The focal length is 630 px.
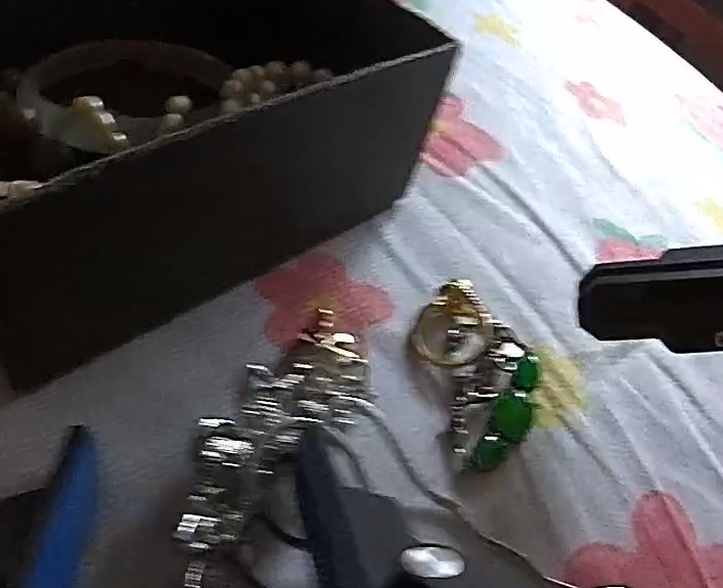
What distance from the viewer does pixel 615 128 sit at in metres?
0.265

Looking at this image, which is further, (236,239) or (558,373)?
(558,373)

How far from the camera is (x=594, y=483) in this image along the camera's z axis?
148mm

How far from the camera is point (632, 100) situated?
0.954ft

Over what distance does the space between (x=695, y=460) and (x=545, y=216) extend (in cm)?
9.3

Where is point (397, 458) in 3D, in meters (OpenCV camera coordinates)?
(0.009, 0.036, 0.138)

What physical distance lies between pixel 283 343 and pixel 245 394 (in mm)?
18

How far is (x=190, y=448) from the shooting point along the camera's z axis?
127 mm

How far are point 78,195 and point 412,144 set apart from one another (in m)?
0.100

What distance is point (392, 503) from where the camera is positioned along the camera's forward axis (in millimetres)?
95

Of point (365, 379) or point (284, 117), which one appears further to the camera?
point (365, 379)

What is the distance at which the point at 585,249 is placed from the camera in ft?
0.666

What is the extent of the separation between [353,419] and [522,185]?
11.5 cm

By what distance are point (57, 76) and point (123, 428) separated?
123 mm

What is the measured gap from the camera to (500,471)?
0.471 ft

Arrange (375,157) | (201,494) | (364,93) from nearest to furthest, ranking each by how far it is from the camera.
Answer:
1. (201,494)
2. (364,93)
3. (375,157)

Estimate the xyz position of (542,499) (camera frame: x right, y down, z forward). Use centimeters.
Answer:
(4.5, 4.8, 14.2)

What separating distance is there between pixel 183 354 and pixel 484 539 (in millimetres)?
81

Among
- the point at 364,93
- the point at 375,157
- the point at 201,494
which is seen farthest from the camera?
the point at 375,157

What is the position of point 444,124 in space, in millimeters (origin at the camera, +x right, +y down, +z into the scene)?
(32, -61, 226)

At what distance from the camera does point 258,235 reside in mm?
144

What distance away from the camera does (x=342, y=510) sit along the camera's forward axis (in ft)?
0.300
